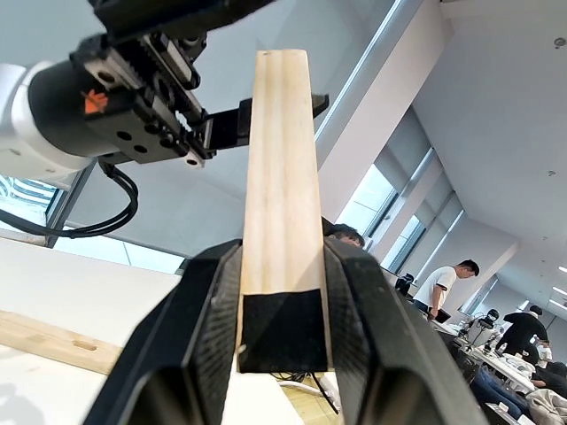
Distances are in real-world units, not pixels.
Euclidean distance pixel [10, 386] to pixel [27, 399]: 2.4 centimeters
measured distance pixel [149, 274] to pixel [107, 76]: 61.8 centimeters
pixel [104, 277] behind pixel [107, 76] (depth): 43.7 centimeters
pixel [27, 399] camera depth: 27.7 centimeters
range to pixel [5, 264]: 43.0 centimeters
which nearer pixel [149, 274] or pixel [10, 386]: pixel [10, 386]
